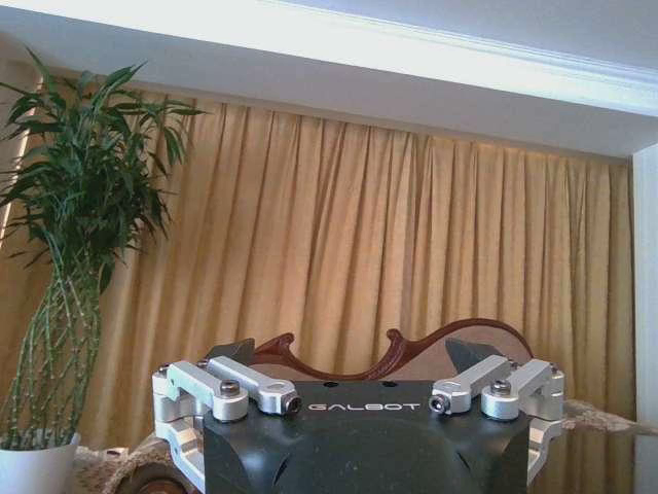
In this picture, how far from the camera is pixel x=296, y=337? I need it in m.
2.54
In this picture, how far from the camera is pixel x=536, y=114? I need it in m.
2.31
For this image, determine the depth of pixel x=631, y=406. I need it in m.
2.81
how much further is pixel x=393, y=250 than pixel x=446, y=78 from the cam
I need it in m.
0.66
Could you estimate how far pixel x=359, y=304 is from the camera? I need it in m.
2.68
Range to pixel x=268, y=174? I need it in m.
2.73
